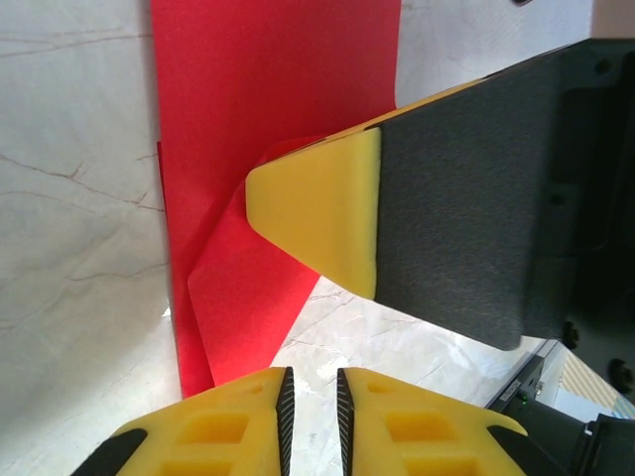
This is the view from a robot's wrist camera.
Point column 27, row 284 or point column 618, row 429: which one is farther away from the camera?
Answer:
point column 618, row 429
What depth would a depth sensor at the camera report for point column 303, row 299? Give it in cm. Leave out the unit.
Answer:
13.7
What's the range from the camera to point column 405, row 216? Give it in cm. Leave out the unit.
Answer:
7.5
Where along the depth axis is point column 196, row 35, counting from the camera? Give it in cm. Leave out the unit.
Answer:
9.1
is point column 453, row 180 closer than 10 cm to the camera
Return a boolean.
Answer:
true
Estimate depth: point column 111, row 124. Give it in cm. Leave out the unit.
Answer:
8.2
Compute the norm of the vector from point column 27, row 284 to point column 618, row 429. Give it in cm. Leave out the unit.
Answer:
43.2
